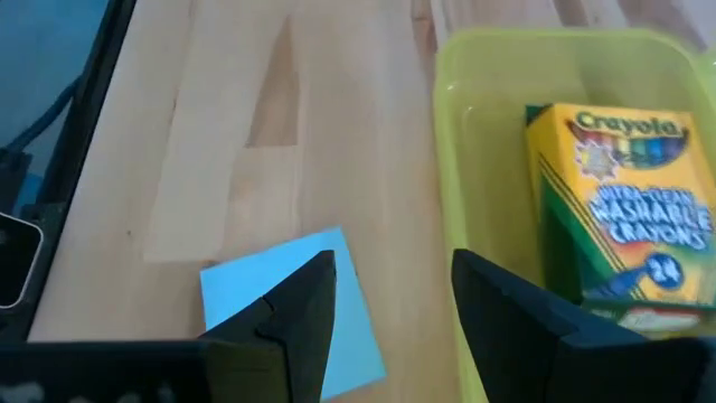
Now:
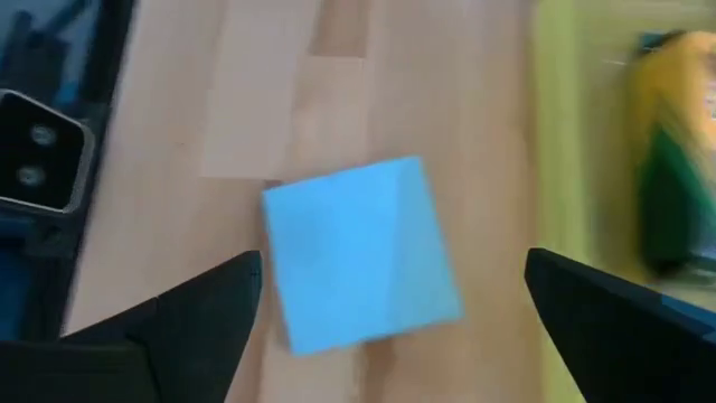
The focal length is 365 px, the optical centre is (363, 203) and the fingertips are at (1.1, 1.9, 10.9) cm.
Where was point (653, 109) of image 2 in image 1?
[540, 168]
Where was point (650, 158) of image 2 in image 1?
[545, 211]
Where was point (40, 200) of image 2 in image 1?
out of view
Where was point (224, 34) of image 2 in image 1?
[172, 135]
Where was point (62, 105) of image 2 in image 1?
[22, 207]
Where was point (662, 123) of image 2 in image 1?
[548, 180]
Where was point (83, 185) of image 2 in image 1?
[34, 281]
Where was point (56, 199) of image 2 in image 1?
[3, 296]
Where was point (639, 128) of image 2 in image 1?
[535, 185]
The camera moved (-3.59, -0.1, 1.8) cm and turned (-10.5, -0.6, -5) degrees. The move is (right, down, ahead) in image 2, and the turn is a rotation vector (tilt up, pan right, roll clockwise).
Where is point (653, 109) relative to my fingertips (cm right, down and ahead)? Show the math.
Same point in image 1: (540, 168)
Lens distortion: small
Corrected for the turn = (540, 168) rotated by (10.5, 0.6, 5) degrees = (556, 115)
Shift in x = 556 - 653 = -97 px
Pixels from centre = 556 - 363 = 193 px
Depth = (focal length * move right - pixels from centre * move ahead) / shift = (365 * (-3.59) - 193 * 1.8) / (-97) = (-1310.35 - 347.4) / (-97) = -1657.75 / (-97) = 17.1 cm
Right of the camera ~ 13.8 cm
Down from the camera ~ -4.5 cm
From the fingertips = (right, down, depth) - fingertips = (13.8, -4.5, 17.1) - (1.1, 1.9, 10.9) = (12.7, -6.4, 6.2) cm
Would closing now pinch that exact spot? no
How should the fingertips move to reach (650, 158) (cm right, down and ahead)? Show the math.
Same point in image 1: (545, 211)
Lens distortion: small
Corrected for the turn = (545, 211) rotated by (10.5, 0.6, 5) degrees = (553, 160)
Shift in x = 553 - 650 = -97 px
Pixels from centre = 553 - 363 = 190 px
Depth = (focal length * move right - pixels from centre * move ahead) / shift = (365 * (-3.59) - 190 * 1.8) / (-97) = (-1310.35 - 342) / (-97) = -1652.35 / (-97) = 17.0 cm
Right of the camera ~ 13.6 cm
Down from the camera ~ -2.1 cm
From the fingertips = (right, down, depth) - fingertips = (13.6, -2.1, 17.0) - (1.1, 1.9, 10.9) = (12.5, -4.0, 6.1) cm
Would closing now pinch that exact spot? no
